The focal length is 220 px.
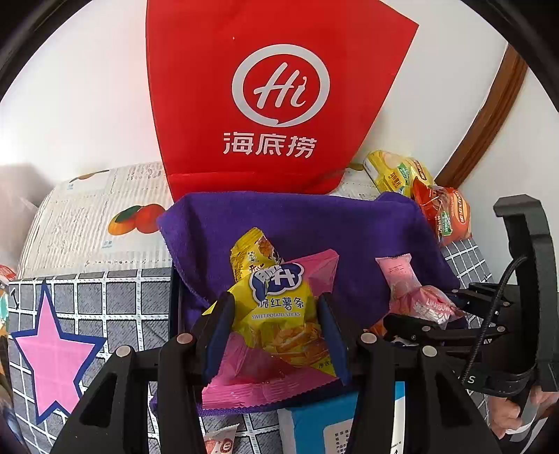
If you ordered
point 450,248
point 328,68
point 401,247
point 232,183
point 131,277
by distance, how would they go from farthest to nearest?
point 450,248, point 401,247, point 232,183, point 131,277, point 328,68

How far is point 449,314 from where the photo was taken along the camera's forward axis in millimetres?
121

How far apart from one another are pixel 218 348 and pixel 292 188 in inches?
8.63

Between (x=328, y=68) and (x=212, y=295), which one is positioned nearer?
(x=328, y=68)

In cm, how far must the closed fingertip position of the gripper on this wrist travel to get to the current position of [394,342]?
10.8

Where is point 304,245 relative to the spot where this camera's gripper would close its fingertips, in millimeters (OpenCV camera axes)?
(32, -31, 110)

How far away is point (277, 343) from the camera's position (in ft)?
0.336

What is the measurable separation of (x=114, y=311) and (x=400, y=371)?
0.751 feet

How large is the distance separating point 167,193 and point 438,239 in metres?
0.410

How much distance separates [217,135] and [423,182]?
0.375 meters

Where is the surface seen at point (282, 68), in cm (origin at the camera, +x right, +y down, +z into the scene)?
(0.5, -13.9, 12.9)

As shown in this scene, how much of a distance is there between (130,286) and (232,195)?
0.145 metres

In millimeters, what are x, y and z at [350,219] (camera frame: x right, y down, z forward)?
(95, -30, 263)

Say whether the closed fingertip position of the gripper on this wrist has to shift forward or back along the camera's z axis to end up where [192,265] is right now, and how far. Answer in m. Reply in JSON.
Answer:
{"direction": "forward", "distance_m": 0.054}

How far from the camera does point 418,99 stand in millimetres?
275

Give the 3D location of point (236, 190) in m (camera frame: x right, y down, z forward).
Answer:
(-0.047, -0.062, 0.244)

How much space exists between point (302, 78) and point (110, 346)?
0.972 ft

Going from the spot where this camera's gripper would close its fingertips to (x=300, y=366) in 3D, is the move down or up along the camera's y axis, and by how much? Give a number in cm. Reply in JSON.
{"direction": "down", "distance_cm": 3.9}

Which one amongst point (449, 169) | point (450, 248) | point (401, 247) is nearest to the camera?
point (401, 247)

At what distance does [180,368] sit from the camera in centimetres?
5.7

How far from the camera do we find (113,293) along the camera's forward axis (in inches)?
6.56

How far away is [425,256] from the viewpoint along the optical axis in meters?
0.249

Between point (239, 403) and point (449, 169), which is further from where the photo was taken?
point (449, 169)

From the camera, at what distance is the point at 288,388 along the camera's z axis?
107 mm

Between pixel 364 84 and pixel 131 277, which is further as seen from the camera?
pixel 131 277

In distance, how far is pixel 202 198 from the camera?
21.6cm

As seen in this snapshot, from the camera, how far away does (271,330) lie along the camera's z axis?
10.0cm
